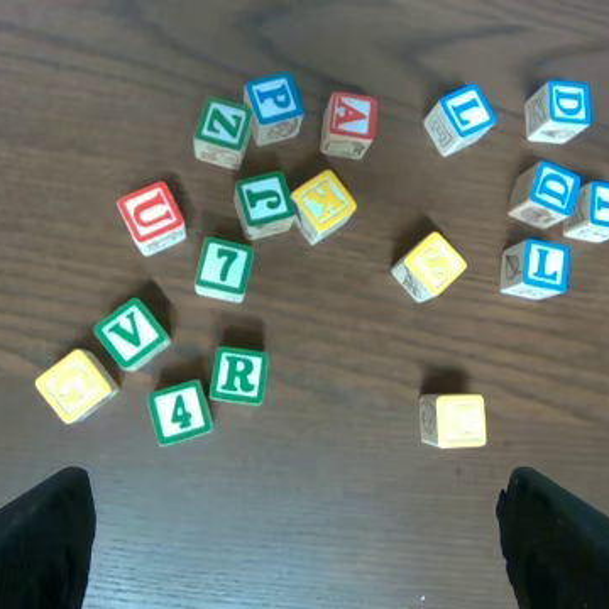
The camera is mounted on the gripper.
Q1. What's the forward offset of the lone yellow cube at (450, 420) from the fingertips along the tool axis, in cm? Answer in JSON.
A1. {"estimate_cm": 19.0}

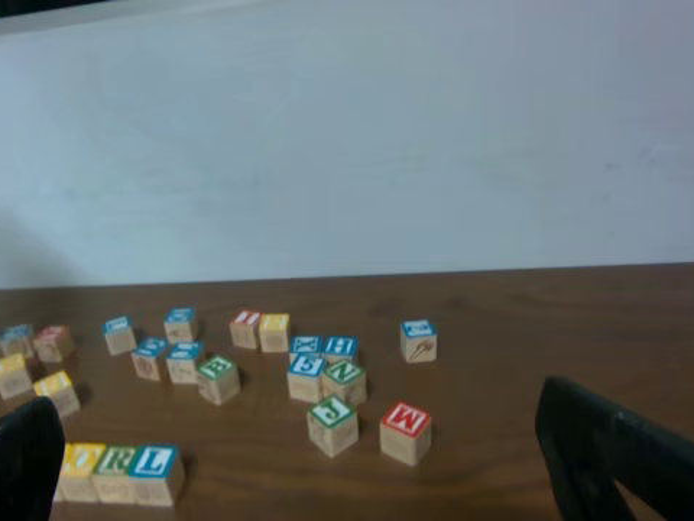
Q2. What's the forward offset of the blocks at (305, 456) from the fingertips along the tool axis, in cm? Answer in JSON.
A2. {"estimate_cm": 20.7}

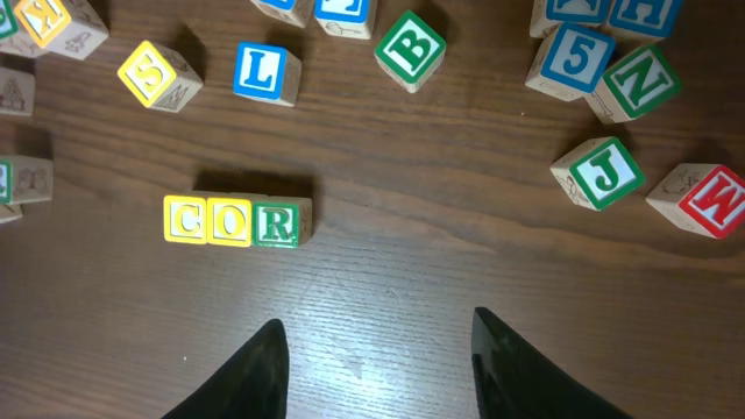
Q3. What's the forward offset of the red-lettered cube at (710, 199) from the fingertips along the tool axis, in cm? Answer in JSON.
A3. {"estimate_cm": 11.0}

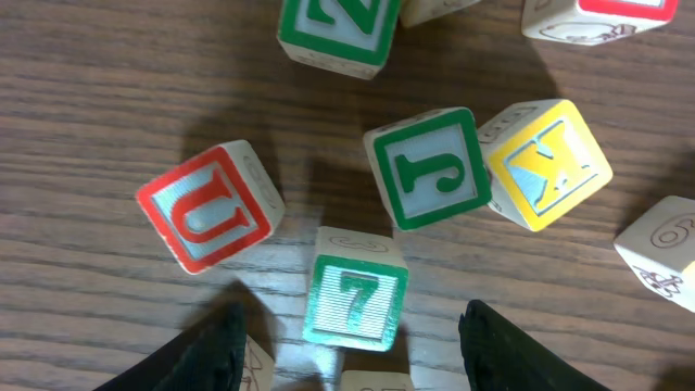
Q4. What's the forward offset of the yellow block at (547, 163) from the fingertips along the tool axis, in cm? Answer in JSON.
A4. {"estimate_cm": 2.8}

